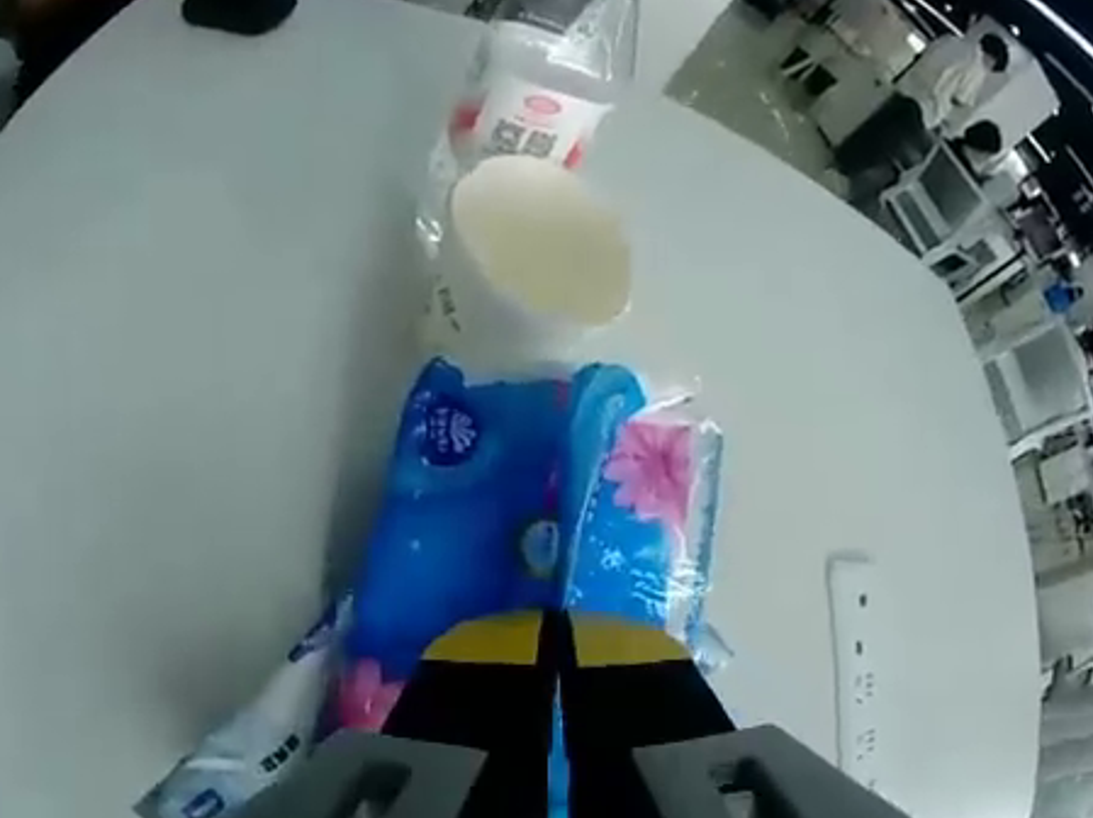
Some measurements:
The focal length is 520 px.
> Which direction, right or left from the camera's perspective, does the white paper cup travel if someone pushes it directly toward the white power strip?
right
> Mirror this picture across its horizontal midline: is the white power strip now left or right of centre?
right
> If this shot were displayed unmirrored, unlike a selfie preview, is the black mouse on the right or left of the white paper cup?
left
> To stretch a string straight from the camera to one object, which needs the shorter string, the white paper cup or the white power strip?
the white paper cup
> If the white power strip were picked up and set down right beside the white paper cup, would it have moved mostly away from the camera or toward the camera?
toward the camera
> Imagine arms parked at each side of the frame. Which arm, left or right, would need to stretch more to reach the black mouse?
right
